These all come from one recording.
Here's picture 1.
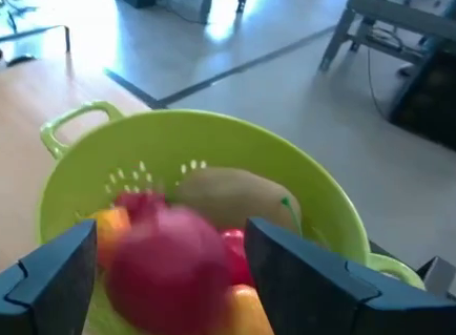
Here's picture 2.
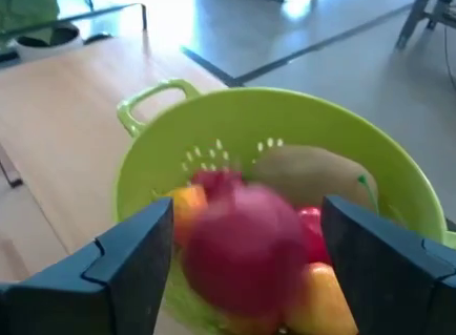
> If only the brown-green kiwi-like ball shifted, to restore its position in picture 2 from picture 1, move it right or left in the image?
Right
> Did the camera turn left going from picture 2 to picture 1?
No
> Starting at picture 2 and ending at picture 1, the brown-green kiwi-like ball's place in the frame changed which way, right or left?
Left
